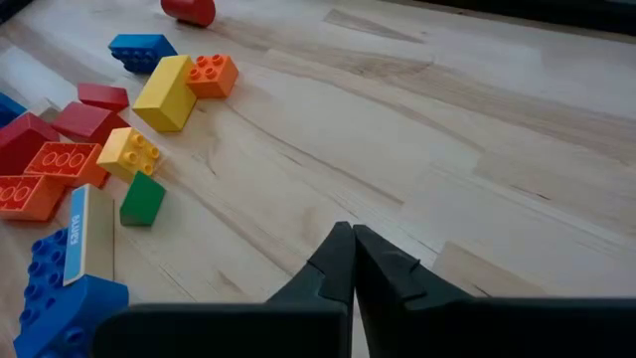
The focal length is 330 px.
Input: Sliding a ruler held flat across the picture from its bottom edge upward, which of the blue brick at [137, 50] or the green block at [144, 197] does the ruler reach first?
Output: the green block
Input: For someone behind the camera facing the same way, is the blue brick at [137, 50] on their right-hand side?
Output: no
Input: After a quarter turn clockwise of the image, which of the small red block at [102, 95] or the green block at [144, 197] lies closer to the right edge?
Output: the small red block
